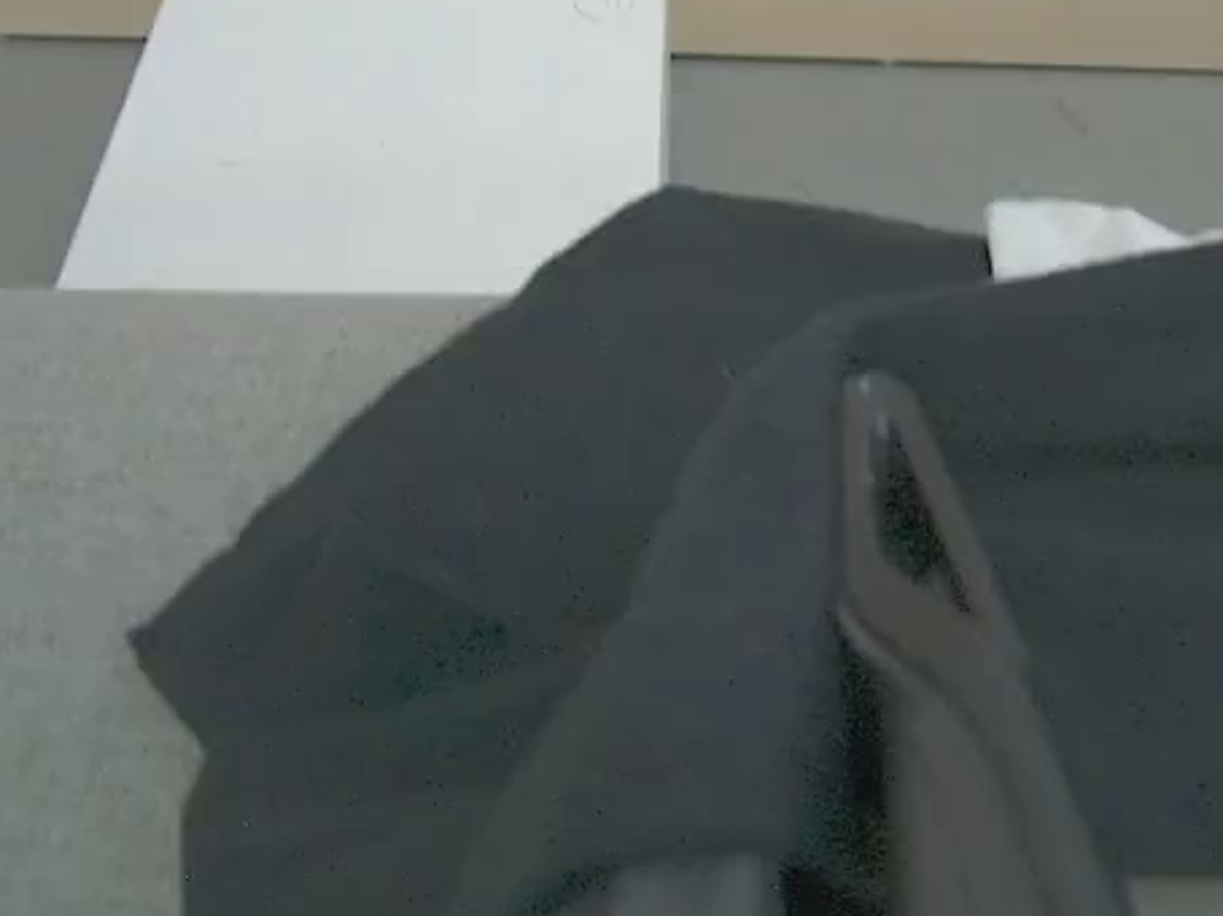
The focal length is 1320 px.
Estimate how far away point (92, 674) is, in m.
0.177
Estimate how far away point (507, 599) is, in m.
0.187
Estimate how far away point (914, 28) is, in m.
0.775
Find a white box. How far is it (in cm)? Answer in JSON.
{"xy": [378, 66], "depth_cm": 56.6}
